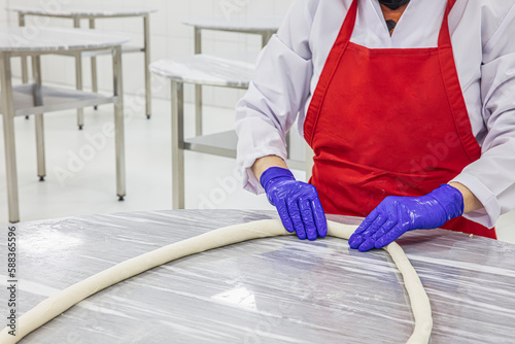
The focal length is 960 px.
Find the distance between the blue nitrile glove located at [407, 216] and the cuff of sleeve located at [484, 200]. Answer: 0.14 metres.
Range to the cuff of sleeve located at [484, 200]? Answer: 1.55 metres.
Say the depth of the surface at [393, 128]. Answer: 1.63 metres.
